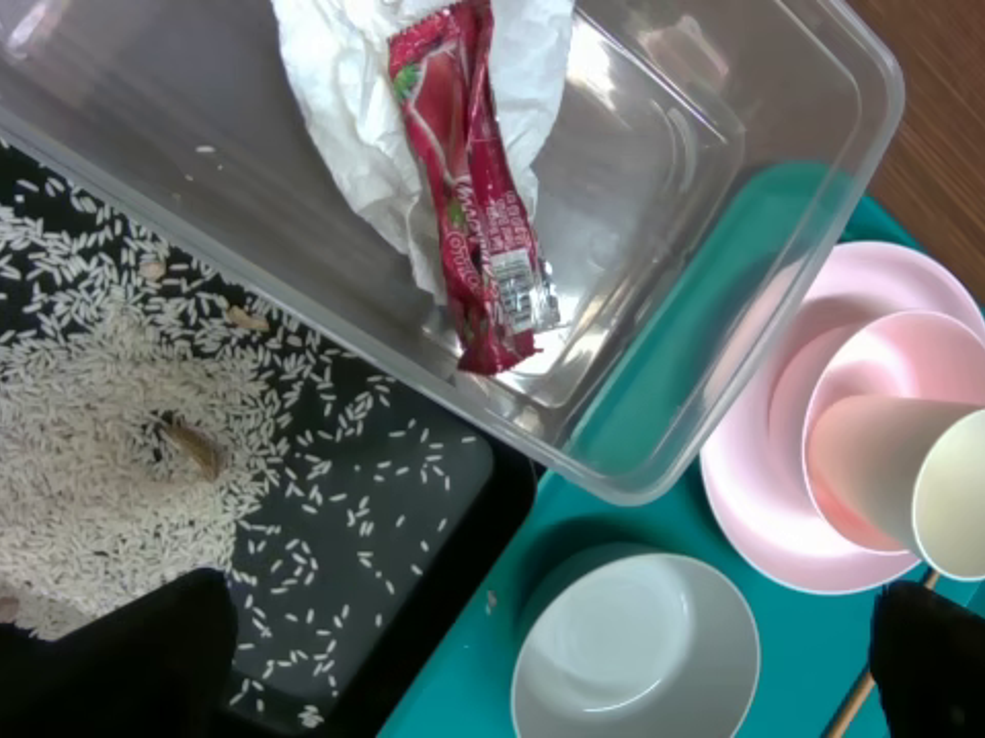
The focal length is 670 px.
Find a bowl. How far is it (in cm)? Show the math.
Pixel: (639, 657)
Opposite edges: (524, 641), (758, 641)
Apparent size = 758 - 524 = 234 px
True size ≈ 11.2 cm
Depth = focal length · true size / apparent size = 670 · 11.2 / 234 = 32.1 cm
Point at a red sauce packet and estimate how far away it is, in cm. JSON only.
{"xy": [497, 290], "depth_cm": 27.0}
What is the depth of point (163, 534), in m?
0.28
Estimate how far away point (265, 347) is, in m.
0.28
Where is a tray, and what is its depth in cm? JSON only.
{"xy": [811, 626], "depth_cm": 38.0}
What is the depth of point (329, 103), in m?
0.25
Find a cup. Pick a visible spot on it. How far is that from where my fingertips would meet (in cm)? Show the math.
Where the fingertips would meet: pixel (550, 607), depth ≈ 9.5 cm
Cup: pixel (934, 464), depth ≈ 27.0 cm
Forward = object depth - fingertip depth = 27.0 - 9.5 = 17.5 cm
Right of the fingertips ≈ 15.5 cm
Down from the fingertips ≈ 0.4 cm
Total distance = √(forward² + right² + down²) = √(17.5² + 15.5² + 0.4²) = 23.4 cm
